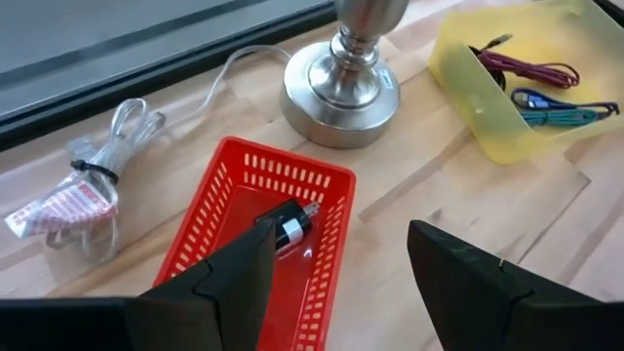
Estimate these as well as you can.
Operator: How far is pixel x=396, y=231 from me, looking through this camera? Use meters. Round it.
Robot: Roughly 0.29 meters.
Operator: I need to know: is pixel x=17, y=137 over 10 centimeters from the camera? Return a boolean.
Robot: True
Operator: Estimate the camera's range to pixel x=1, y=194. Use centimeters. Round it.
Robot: Roughly 25 centimeters.
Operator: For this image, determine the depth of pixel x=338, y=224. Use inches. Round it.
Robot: Roughly 9 inches.
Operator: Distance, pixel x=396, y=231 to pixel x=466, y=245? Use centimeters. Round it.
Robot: Roughly 21 centimeters.
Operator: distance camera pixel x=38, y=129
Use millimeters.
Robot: Roughly 275 millimeters.
